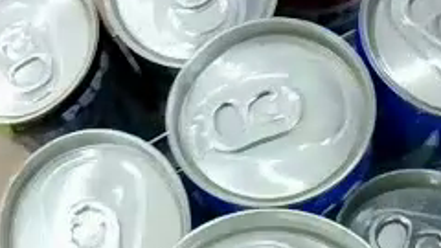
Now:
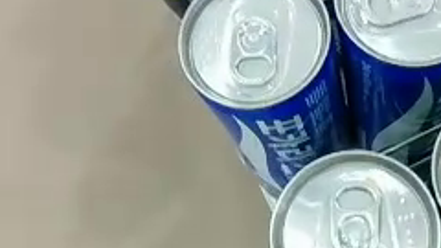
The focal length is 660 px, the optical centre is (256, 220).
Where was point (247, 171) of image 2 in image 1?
out of view
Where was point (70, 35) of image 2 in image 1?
out of view
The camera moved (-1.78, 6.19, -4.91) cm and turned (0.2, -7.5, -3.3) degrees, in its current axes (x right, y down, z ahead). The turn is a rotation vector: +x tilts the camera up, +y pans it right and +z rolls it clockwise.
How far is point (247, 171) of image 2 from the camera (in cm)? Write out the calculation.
Match in image 1: out of view, so can't triangulate
Depth by eye ≈ 35.5 cm
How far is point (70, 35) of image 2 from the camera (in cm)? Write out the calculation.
Match in image 1: out of view, so can't triangulate
Depth by eye ≈ 39.2 cm
